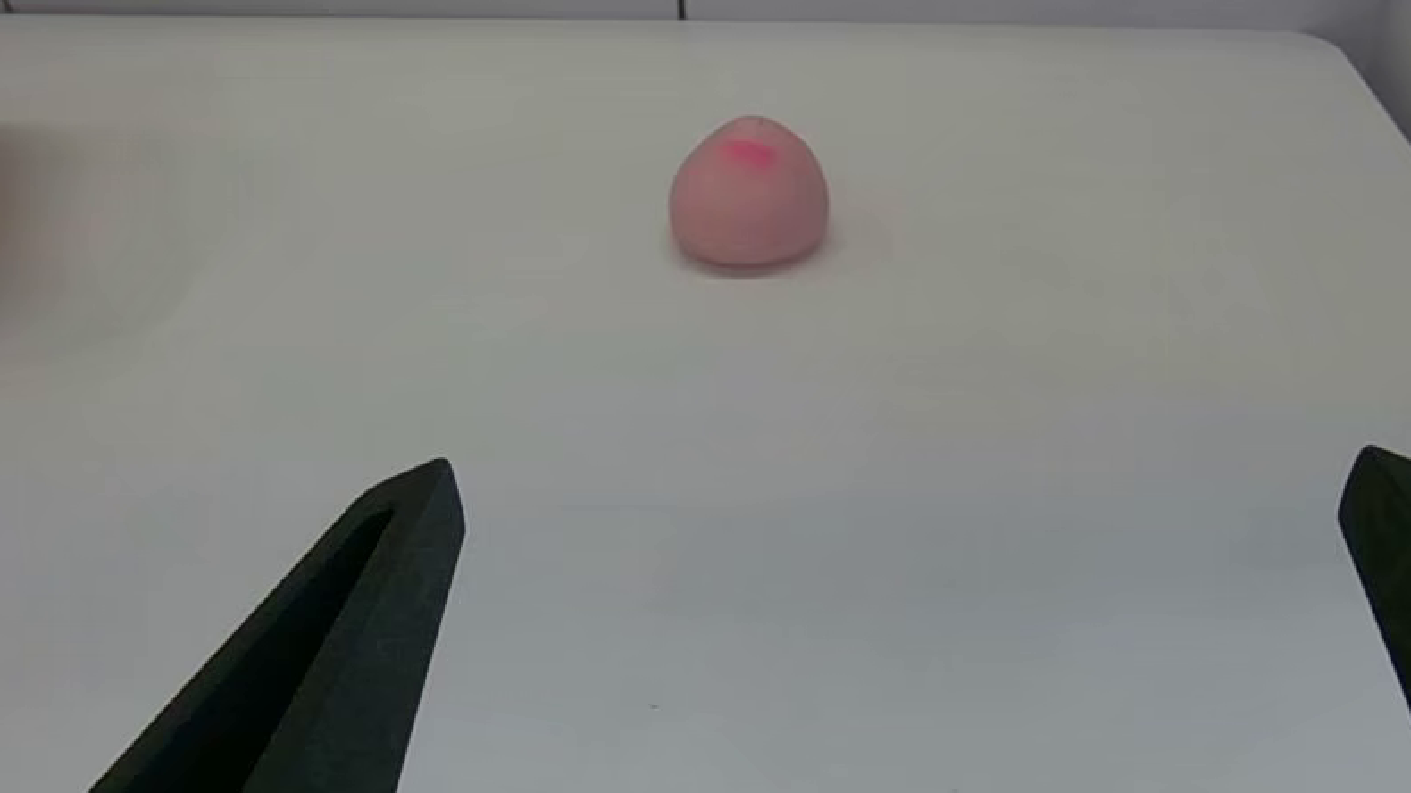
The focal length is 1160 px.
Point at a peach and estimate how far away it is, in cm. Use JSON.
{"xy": [749, 193], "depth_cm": 45.2}
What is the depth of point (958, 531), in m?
0.362
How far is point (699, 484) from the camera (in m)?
0.380
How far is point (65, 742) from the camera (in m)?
0.307
